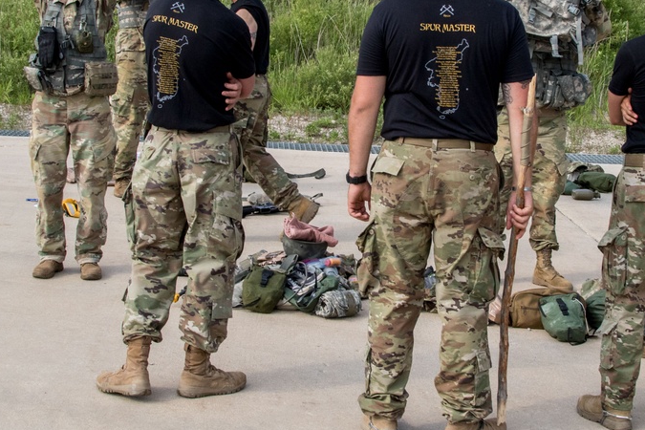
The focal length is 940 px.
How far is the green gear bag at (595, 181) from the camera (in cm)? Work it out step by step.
Opposite edges: (577, 177), (614, 186)
Real span ≈ 32.8 cm
Apparent span = √((614 - 577)² + (186 - 177)²) = 38 px
Depth = focal length × real span / apparent span = 940 × 32.8 / 38 = 811.4 cm
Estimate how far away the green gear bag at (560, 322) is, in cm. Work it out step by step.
Opposite edges: (573, 293), (573, 344)
Real span ≈ 27.9 cm
Apparent span = 344 - 293 = 51 px
Depth = focal length × real span / apparent span = 940 × 27.9 / 51 = 514.2 cm
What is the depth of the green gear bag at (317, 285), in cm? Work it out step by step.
Opposite edges: (284, 289), (352, 289)
Real span ≈ 39.0 cm
Apparent span = 352 - 284 = 68 px
Depth = focal length × real span / apparent span = 940 × 39.0 / 68 = 539.1 cm
